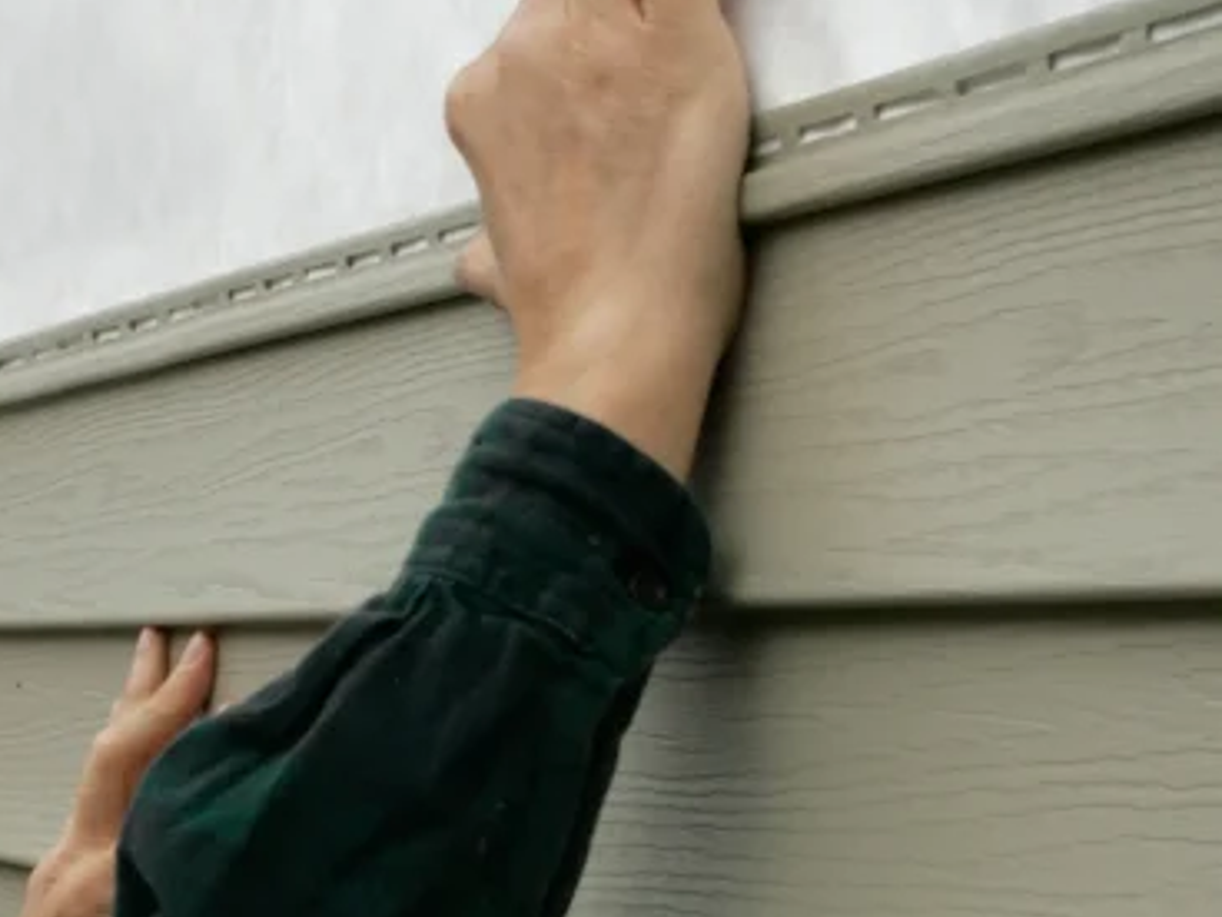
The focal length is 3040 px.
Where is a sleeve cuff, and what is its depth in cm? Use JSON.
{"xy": [572, 533], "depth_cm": 100.8}
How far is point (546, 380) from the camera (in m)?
1.037
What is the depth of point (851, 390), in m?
1.021
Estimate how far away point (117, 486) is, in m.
1.353
